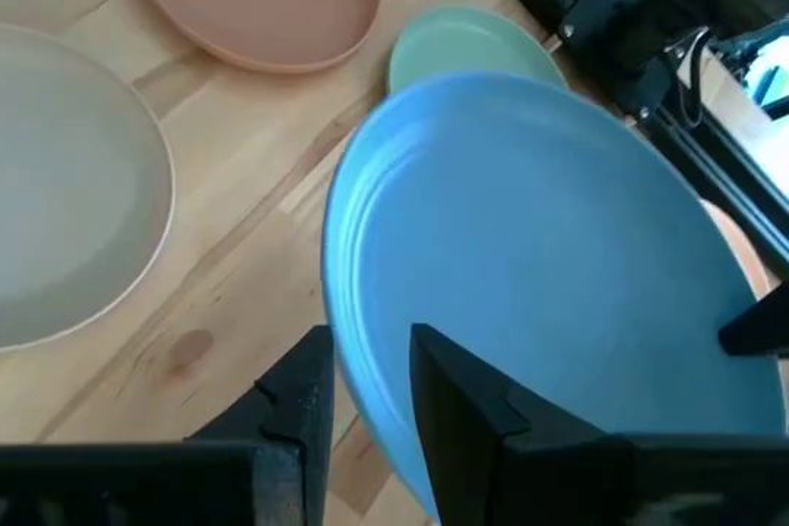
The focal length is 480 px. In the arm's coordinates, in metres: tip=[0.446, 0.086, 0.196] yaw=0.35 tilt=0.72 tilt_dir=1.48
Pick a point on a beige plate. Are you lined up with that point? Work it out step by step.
Beige plate: at (15, 192)
Going straight down, the gripper lands at: (234, 378)
Offset right in the picture ≈ -0.133 m
Offset up in the picture ≈ 0.103 m
Picture right, in the arm's axes = (cos(yaw), sin(yaw)) = (cos(0.35), sin(0.35)) = (0.939, 0.343)
Picture up, in the arm's axes = (-sin(yaw), cos(yaw)) = (-0.343, 0.939)
Move = offset right × picture right + offset up × picture up = -0.133 × (0.939, 0.343) + 0.103 × (-0.343, 0.939) = (-0.160, 0.051) m
Target = tip + move = (0.446, 0.086) + (-0.160, 0.051) = (0.286, 0.137) m
Length of the move = √((-0.160)² + 0.051²) = 0.168 m
Lined up (within 0.02 m)? 0.168 ≥ 0.02, so no
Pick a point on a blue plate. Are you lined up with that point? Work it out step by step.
Blue plate: at (520, 233)
Going straight down, the gripper lands at: (234, 378)
Offset right in the picture ≈ 0.092 m
Offset up in the picture ≈ 0.055 m
Picture right, in the arm's axes = (cos(yaw), sin(yaw)) = (cos(0.35), sin(0.35)) = (0.939, 0.343)
Picture up, in the arm's axes = (-sin(yaw), cos(yaw)) = (-0.343, 0.939)
Move = offset right × picture right + offset up × picture up = 0.092 × (0.939, 0.343) + 0.055 × (-0.343, 0.939) = (0.068, 0.083) m
Target = tip + move = (0.446, 0.086) + (0.068, 0.083) = (0.514, 0.169) m
Length of the move = √(0.068² + 0.083²) = 0.107 m
Lined up (within 0.02 m)? 0.107 ≥ 0.02, so no
